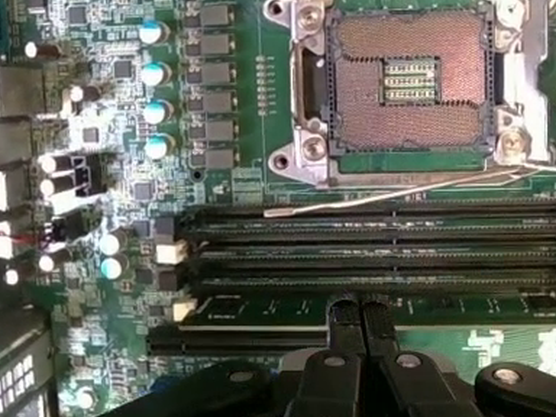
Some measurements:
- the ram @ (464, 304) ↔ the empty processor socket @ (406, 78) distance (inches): 3.2
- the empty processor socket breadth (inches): 2.2
